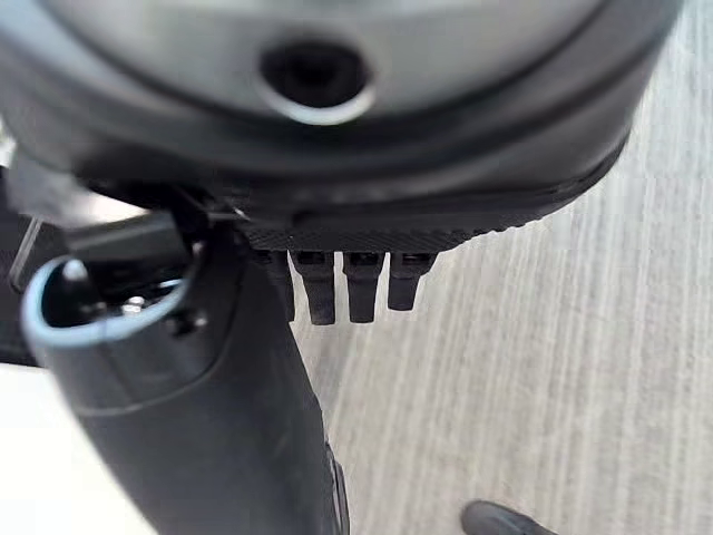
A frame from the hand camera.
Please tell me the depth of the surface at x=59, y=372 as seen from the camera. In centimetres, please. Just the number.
4.9
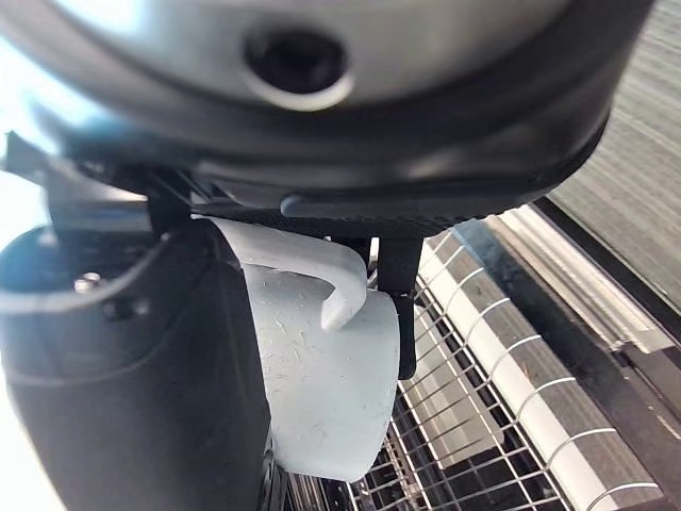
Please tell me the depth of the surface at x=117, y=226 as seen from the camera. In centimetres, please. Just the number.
4.9
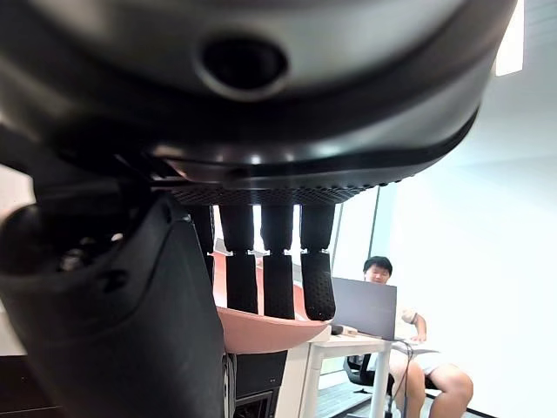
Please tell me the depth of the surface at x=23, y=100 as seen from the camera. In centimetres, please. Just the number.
4.5
